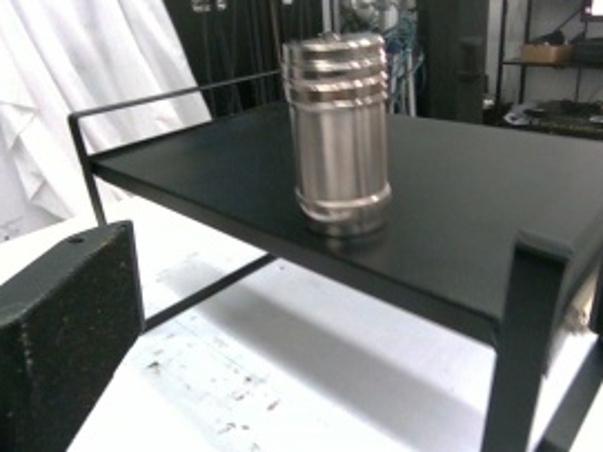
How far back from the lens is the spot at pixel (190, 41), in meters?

roughly 2.005 meters

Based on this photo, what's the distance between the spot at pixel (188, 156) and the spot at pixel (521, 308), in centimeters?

roughly 25.6 centimeters

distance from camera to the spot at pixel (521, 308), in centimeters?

roughly 13.6 centimeters

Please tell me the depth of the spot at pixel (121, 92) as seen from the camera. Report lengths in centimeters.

roughly 189.3 centimeters

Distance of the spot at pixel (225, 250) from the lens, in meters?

roughly 0.523 meters

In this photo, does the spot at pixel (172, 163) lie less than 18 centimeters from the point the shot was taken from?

no

